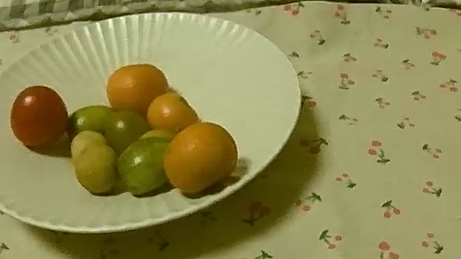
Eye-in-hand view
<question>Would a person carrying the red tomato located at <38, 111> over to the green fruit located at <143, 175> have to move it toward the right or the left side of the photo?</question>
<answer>Right.</answer>
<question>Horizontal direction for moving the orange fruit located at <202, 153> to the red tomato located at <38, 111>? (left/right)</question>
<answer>Left.</answer>
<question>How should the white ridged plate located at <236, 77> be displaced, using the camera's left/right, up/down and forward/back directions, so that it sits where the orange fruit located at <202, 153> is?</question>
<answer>Left by 1.0 in, down by 2.2 in, back by 3.7 in.</answer>
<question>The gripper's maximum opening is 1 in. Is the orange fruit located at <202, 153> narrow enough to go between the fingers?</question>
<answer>No.</answer>
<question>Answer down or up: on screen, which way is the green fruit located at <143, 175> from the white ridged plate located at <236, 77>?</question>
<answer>Down.</answer>
